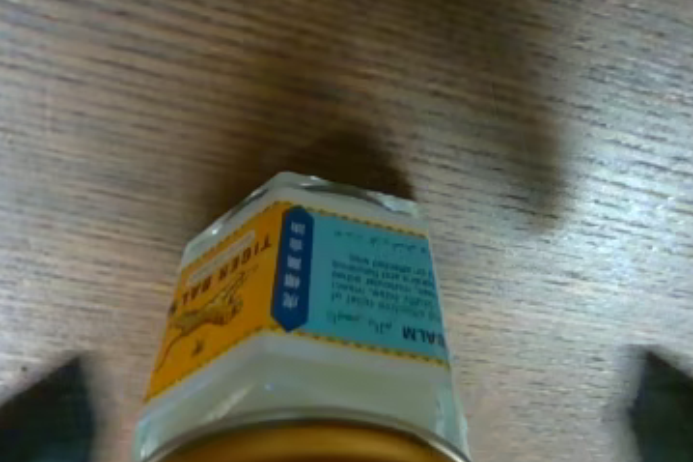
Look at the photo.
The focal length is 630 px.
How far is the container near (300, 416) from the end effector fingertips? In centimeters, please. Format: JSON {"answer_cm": 3.5}
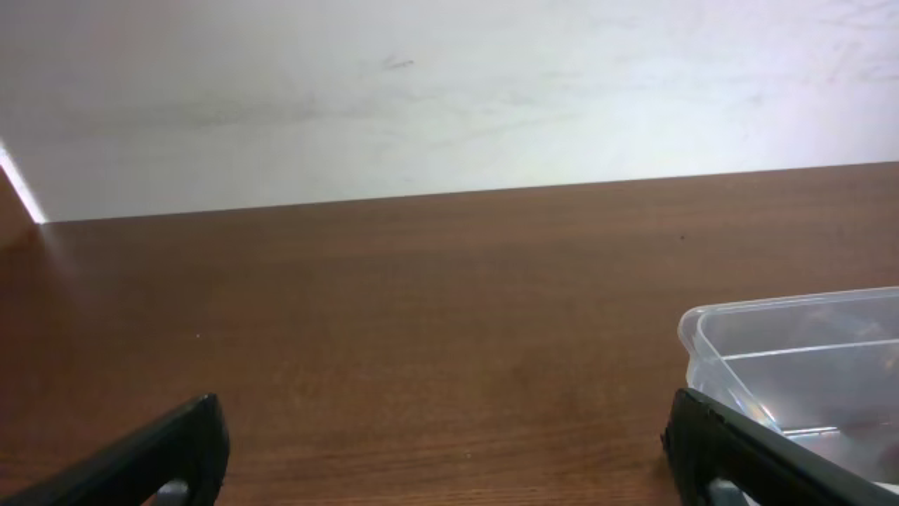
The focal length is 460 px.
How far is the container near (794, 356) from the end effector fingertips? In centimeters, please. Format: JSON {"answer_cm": 24.1}
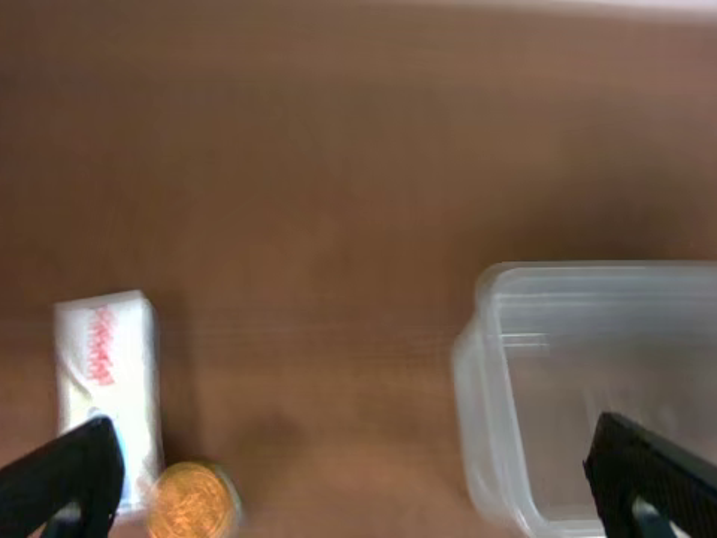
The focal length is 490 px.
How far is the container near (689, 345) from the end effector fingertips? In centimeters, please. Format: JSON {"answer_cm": 36.5}
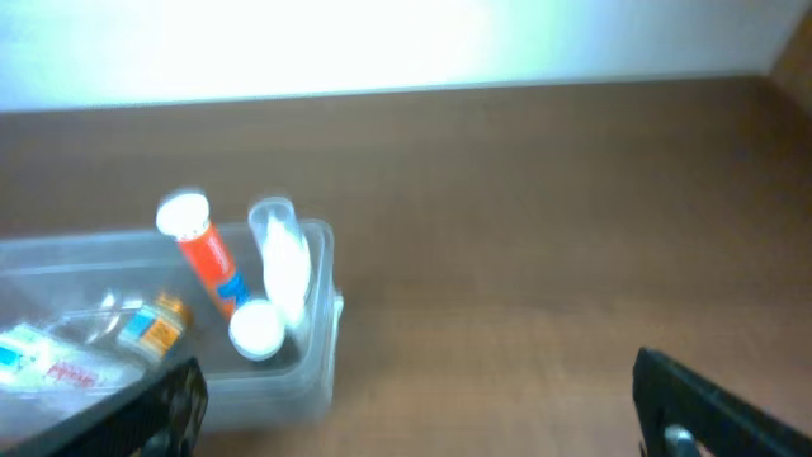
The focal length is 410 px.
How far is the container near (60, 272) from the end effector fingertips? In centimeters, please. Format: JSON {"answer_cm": 39.7}
